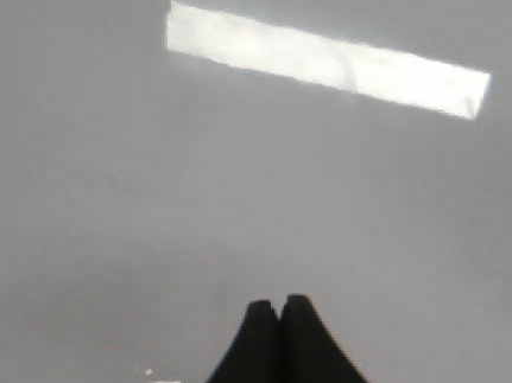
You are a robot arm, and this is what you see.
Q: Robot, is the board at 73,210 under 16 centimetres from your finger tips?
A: Yes.
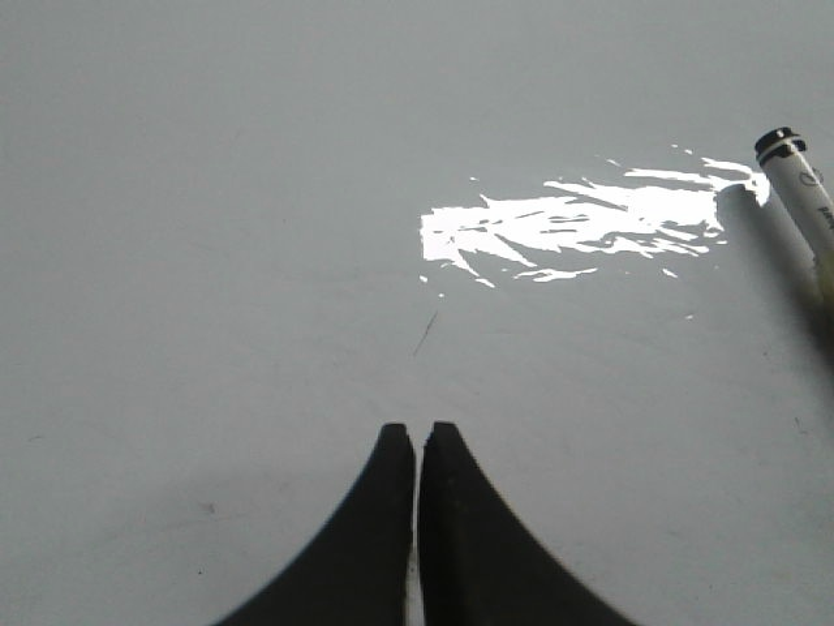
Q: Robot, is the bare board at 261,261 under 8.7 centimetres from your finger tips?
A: No.
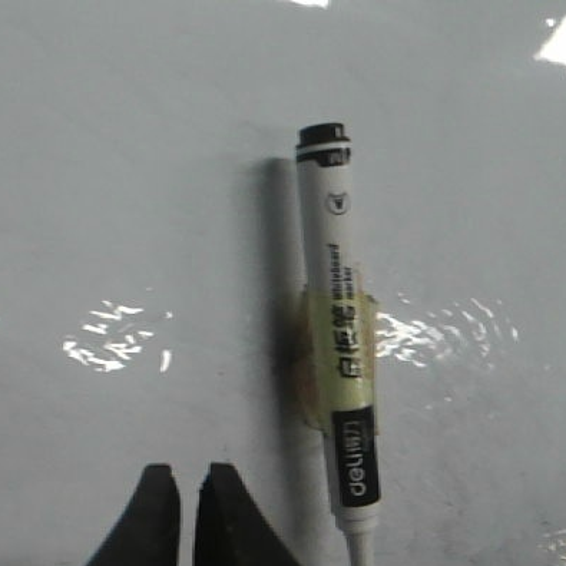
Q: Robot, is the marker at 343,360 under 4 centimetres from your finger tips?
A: No.
